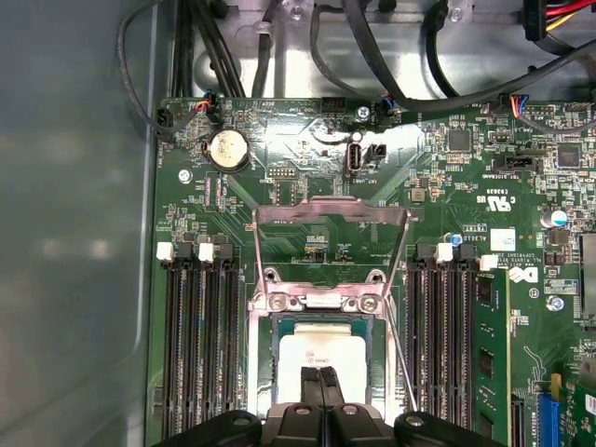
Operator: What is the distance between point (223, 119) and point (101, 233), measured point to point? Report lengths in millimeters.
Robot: 88 mm
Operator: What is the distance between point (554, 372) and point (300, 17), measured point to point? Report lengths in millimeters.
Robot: 239 mm
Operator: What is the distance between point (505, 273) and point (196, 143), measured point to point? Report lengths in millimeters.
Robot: 164 mm
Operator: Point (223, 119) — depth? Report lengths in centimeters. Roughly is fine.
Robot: 20 cm
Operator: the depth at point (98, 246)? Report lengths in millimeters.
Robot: 148 mm
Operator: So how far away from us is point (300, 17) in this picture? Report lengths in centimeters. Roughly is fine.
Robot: 21 cm
